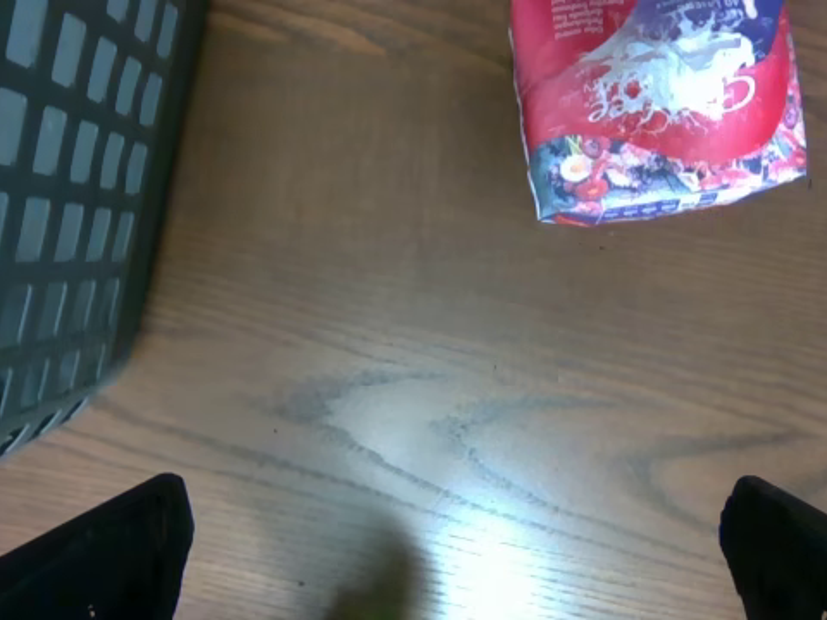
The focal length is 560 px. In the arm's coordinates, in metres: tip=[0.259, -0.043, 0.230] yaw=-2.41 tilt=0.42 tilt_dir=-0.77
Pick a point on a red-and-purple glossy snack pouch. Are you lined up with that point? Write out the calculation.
Red-and-purple glossy snack pouch: pixel (660, 86)
Going straight down, the gripper lands at: (463, 352)
Gap right in the picture ≈ 0.093 m
Gap up in the picture ≈ 0.134 m
Picture right, in the arm's axes = (cos(yaw), sin(yaw)) = (cos(-2.41), sin(-2.41)) = (-0.744, -0.668)
Picture up, in the arm's axes = (-sin(yaw), cos(yaw)) = (0.668, -0.744)
Move = gap right × picture right + gap up × picture up = 0.093 × (-0.744, -0.668) + 0.134 × (0.668, -0.744) = (0.020, -0.162) m
Goal = tip + move = (0.259, -0.043) + (0.020, -0.162) = (0.279, -0.205) m
Distance to move = √(0.020² + (-0.162)²) = 0.163 m
Lined up (within 0.02 m)? 0.163 ≥ 0.02, so no
